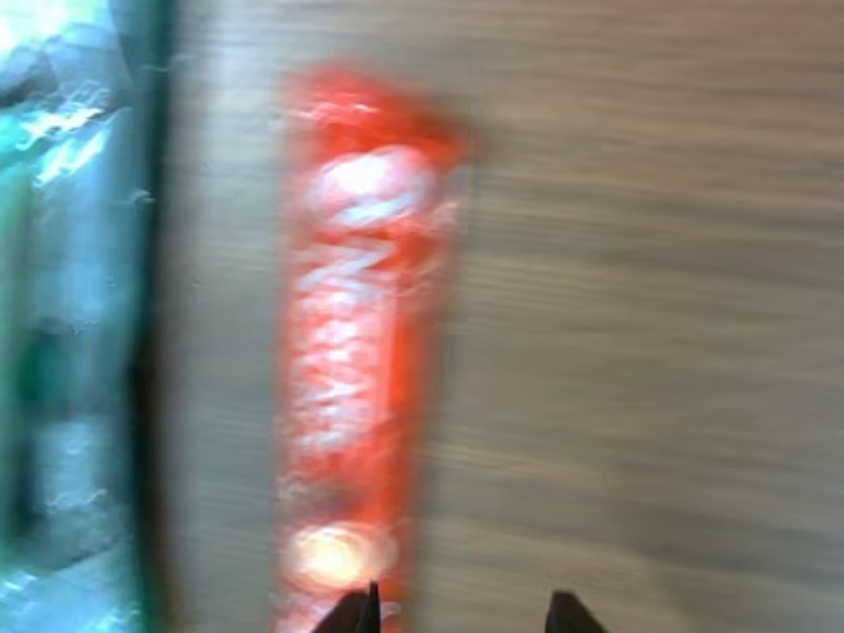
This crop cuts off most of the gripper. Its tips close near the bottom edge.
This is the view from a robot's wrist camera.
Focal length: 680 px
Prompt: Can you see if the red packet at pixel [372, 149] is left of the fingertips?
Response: yes

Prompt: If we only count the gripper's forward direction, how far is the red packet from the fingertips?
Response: 2.6 inches

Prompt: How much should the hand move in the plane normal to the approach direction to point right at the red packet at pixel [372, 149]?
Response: left: 0.7 inches, then up: 2.2 inches

